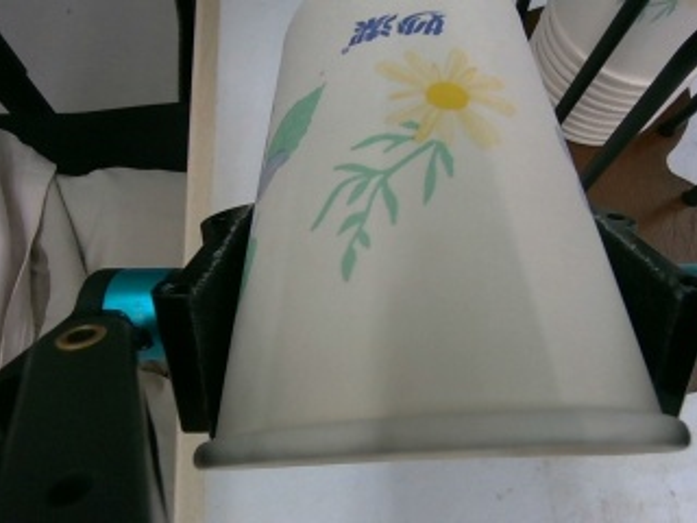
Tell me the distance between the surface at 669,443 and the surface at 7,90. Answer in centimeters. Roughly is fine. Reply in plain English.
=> The Euclidean distance from the surface at 669,443 to the surface at 7,90 measures 67 centimeters.
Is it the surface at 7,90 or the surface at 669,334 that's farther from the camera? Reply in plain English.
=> Between the surface at 7,90 and the surface at 669,334, the object deeper in the scene is the surface at 7,90.
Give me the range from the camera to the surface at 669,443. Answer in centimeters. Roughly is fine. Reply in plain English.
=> The surface at 669,443 lies at roughly 6 centimeters from the camera.
